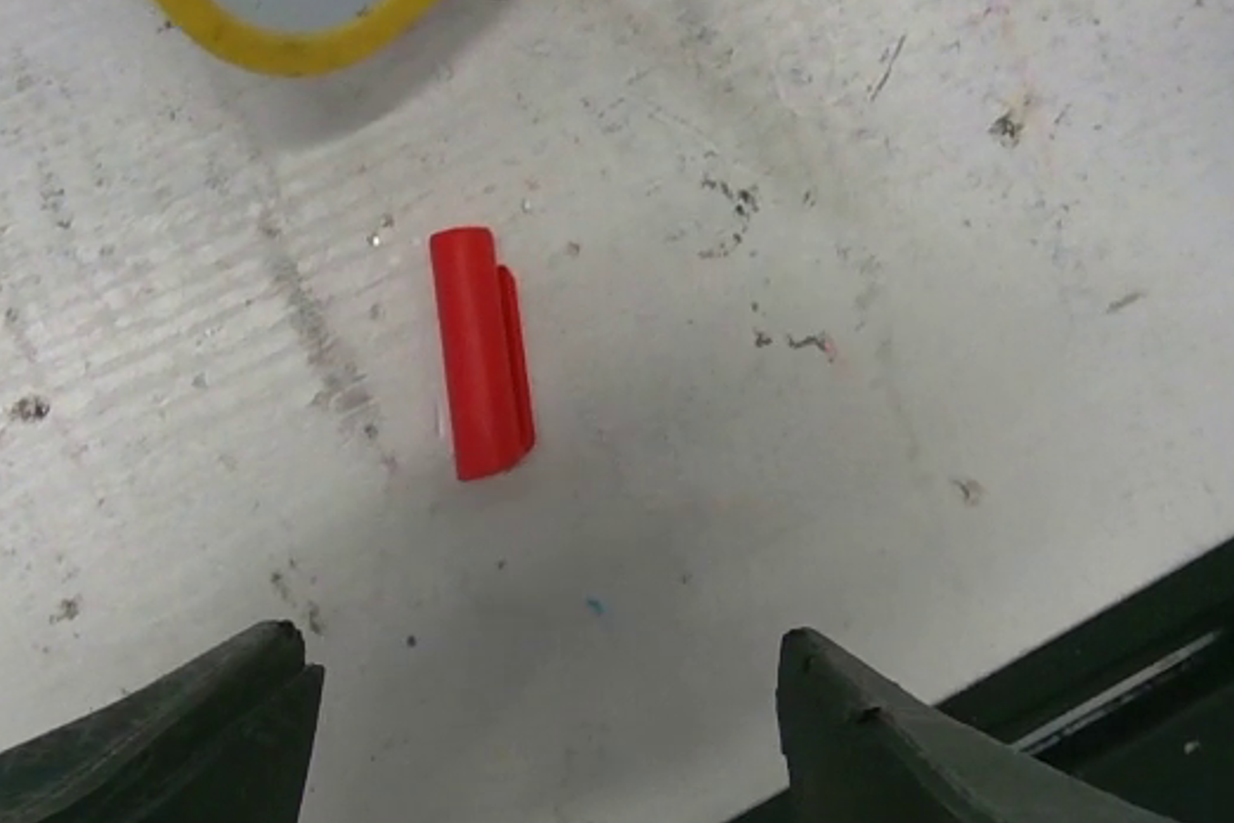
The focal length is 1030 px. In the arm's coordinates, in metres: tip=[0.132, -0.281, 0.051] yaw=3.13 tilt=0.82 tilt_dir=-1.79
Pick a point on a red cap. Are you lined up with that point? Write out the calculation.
Red cap: pixel (471, 282)
Spot straight below the gripper: (503, 604)
Error right in the image: about -0.007 m
Error up in the image: about 0.056 m
Image right, in the arm's axes = (cos(yaw), sin(yaw)) = (cos(3.13), sin(3.13)) = (-1.000, 0.012)
Image up, in the arm's axes = (-sin(yaw), cos(yaw)) = (-0.012, -1.000)
Move = error right * image right + error up * image up = -0.007 * (-1.000, 0.012) + 0.056 * (-0.012, -1.000) = (0.006, -0.056) m
New position = tip + move = (0.132, -0.281) + (0.006, -0.056) = (0.138, -0.337) m
Length of the move = sqrt(0.006^2 + (-0.056)^2) = 0.056 m
Lined up (within 0.02 m)? 0.056 >= 0.02, so no
